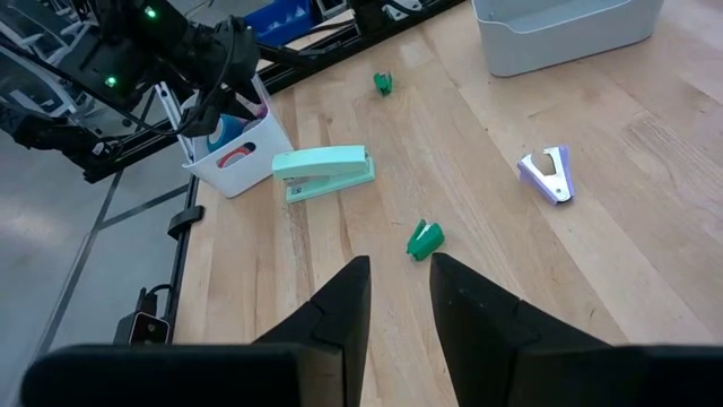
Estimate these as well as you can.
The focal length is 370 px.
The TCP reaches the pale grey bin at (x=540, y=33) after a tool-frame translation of 18.6 centimeters to the right, 9.4 centimeters up and 35.2 centimeters forward.
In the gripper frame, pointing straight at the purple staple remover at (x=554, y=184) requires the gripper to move down.
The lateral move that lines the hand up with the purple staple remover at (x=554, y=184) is 16.3 centimeters to the right.
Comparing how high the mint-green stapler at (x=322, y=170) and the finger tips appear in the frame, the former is higher.
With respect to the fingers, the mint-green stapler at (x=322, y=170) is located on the left.
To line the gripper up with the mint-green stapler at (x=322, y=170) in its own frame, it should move 5.9 centimeters to the left and 5.6 centimeters down.
